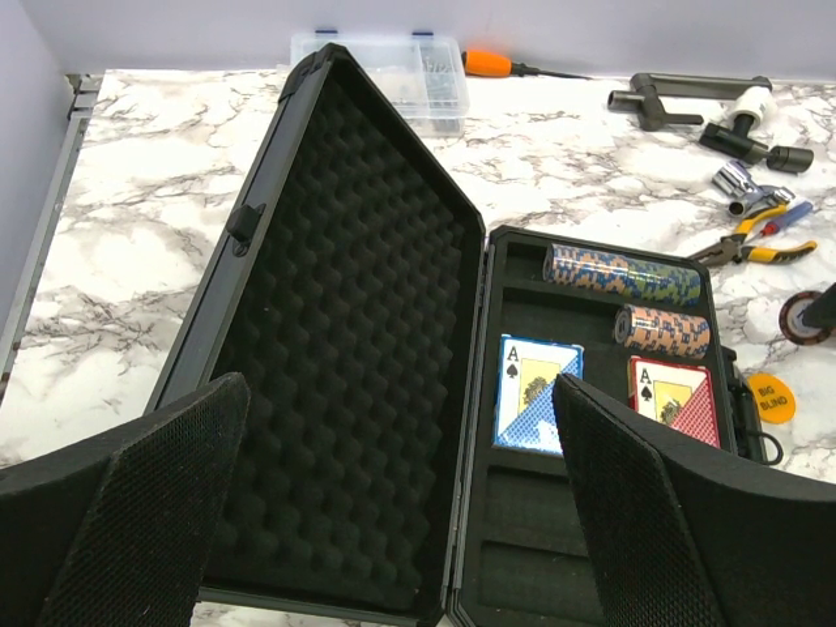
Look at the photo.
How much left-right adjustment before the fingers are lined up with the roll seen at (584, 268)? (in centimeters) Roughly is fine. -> Right: 15 centimeters.
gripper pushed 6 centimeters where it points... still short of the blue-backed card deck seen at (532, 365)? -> Yes.
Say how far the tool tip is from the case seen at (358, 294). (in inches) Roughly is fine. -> 8 inches.
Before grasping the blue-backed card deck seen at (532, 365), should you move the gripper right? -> Yes.
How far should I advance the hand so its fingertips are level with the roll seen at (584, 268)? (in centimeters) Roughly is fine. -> 24 centimeters.
